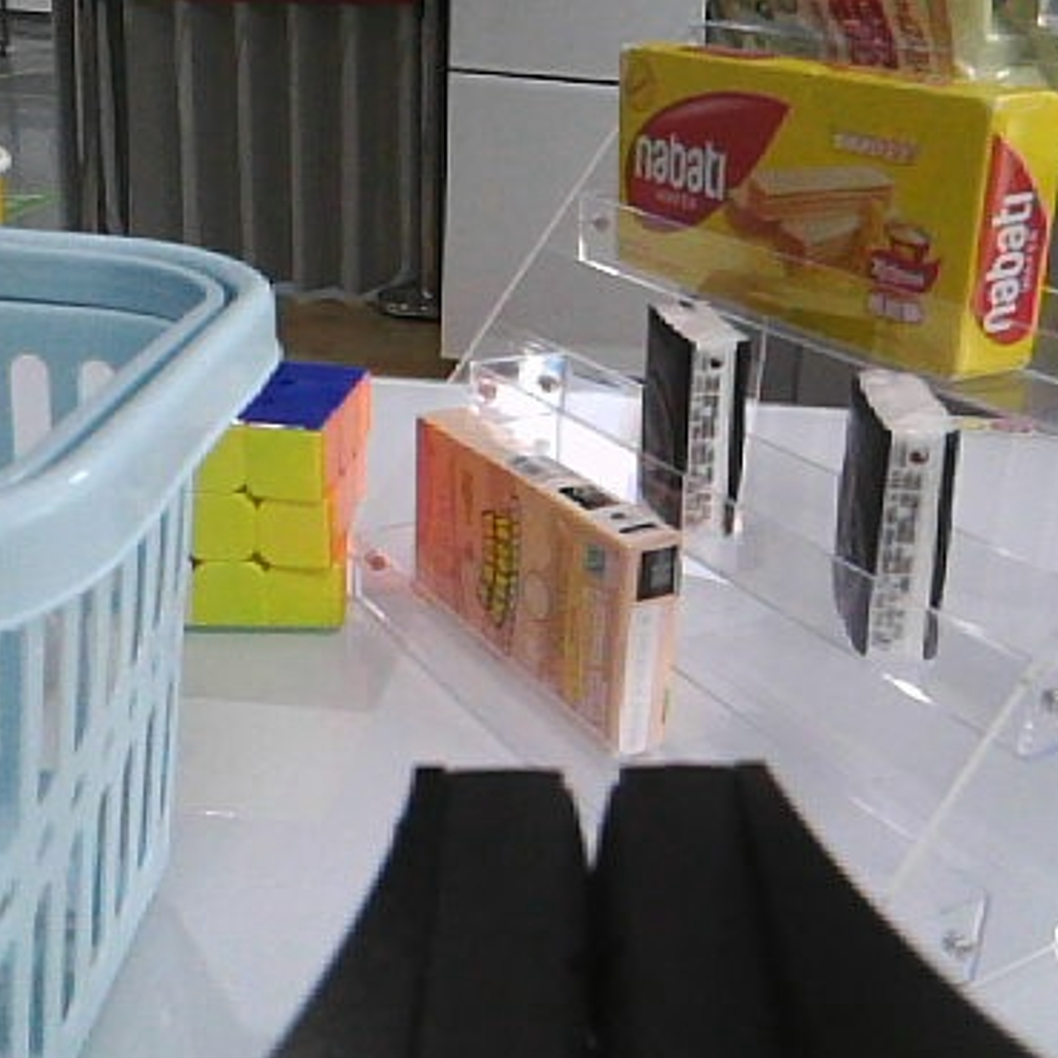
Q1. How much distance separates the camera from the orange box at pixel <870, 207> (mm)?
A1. It's roughly 476 mm from the lens.

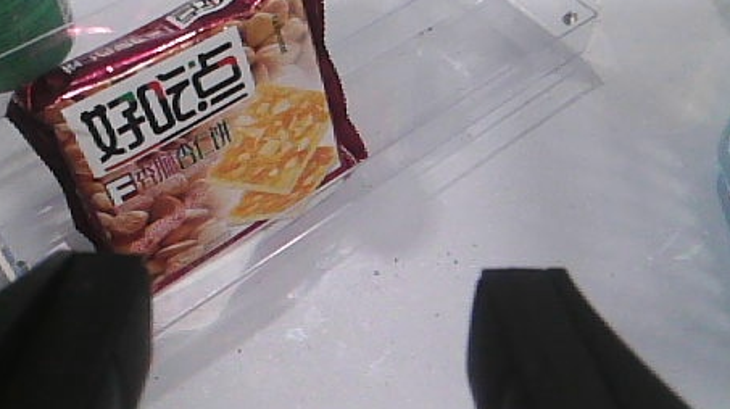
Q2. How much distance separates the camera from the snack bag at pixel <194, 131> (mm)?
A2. It's roughly 342 mm from the lens.

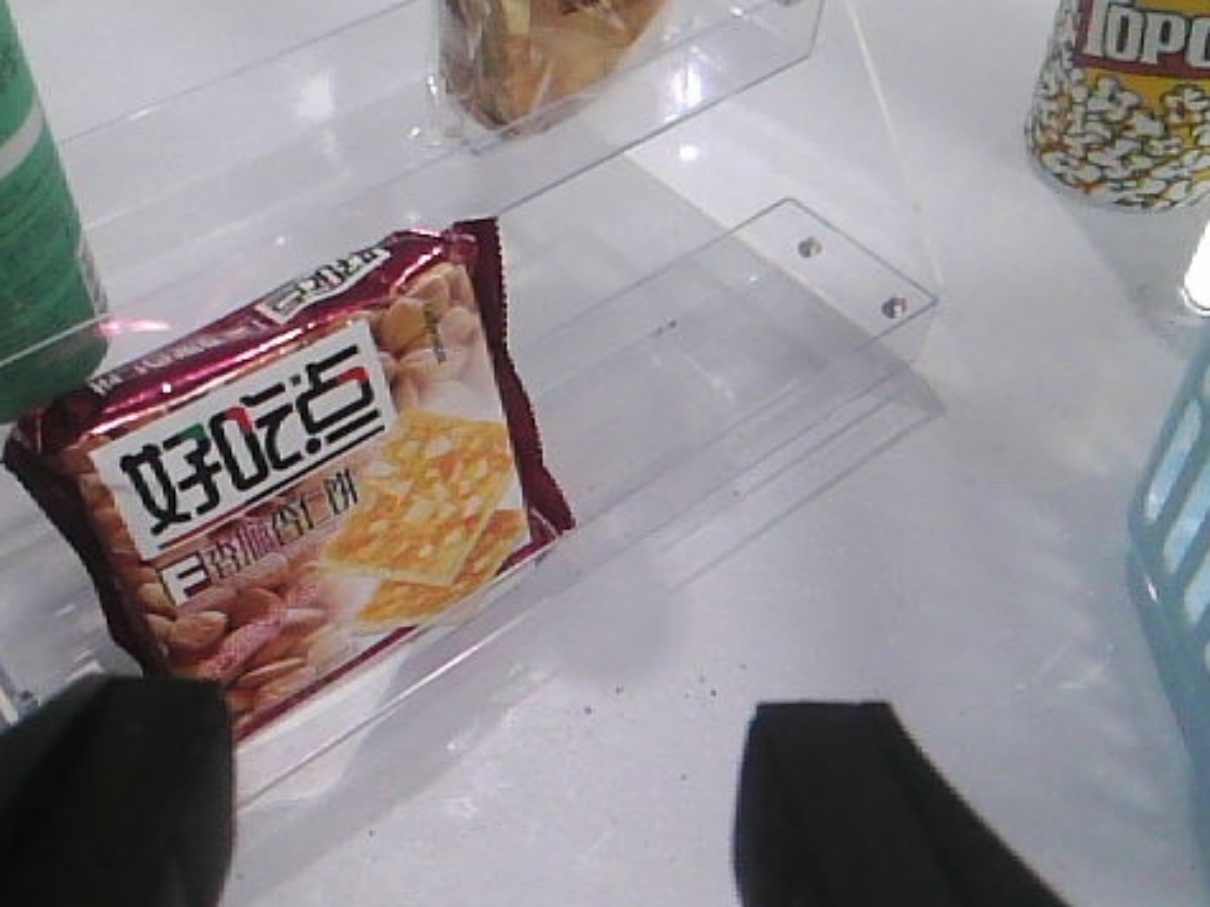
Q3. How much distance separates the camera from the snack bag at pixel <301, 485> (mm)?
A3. It's roughly 342 mm from the lens.

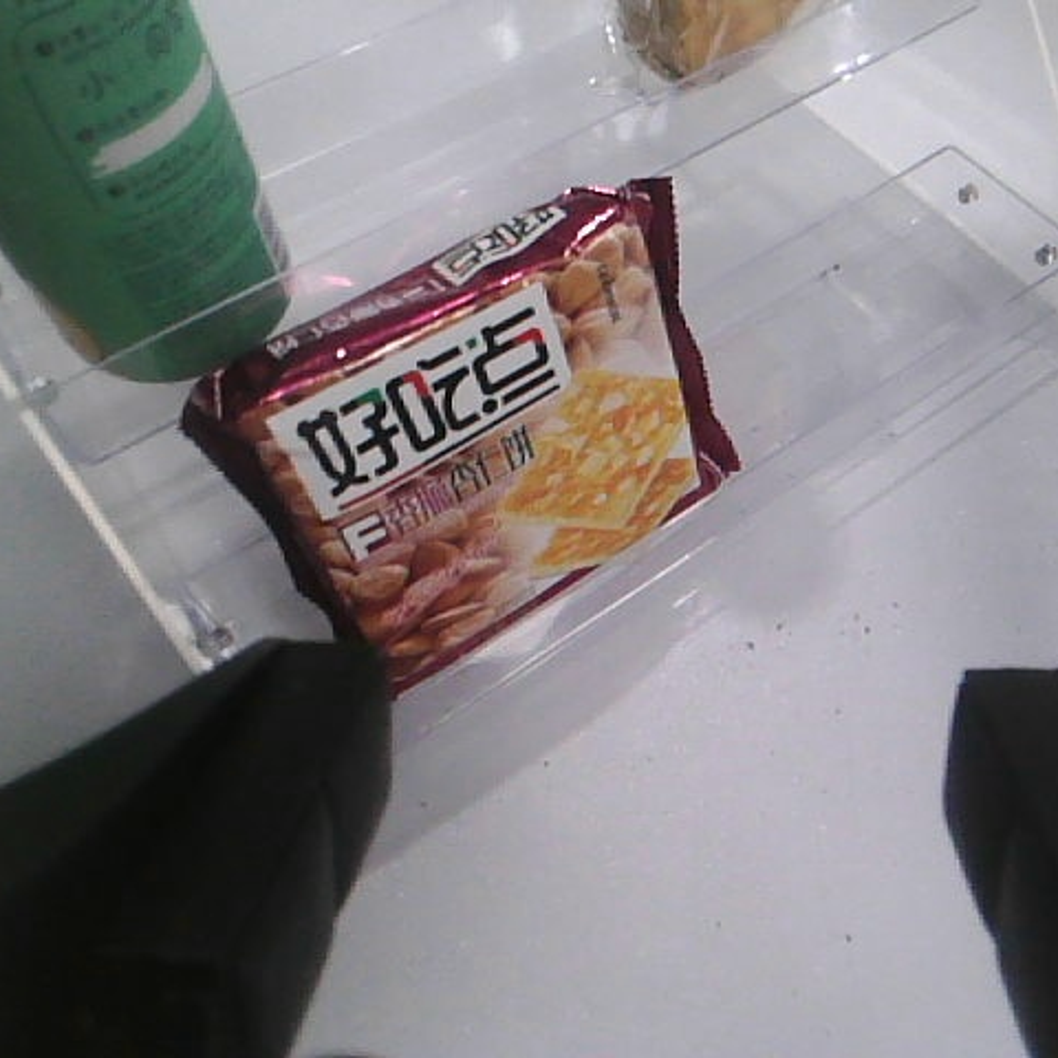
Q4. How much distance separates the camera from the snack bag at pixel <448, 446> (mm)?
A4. It's roughly 301 mm from the lens.

